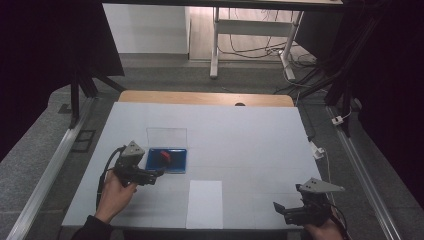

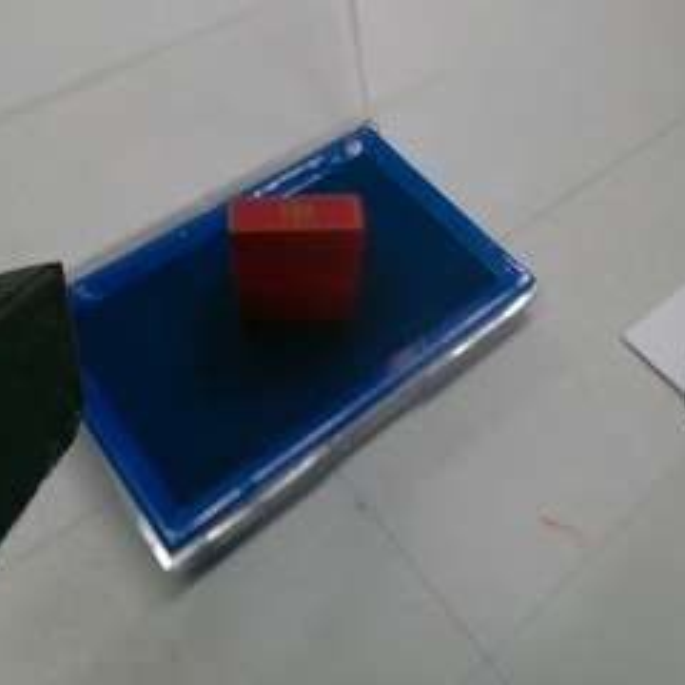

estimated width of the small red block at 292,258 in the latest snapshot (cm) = 3.3
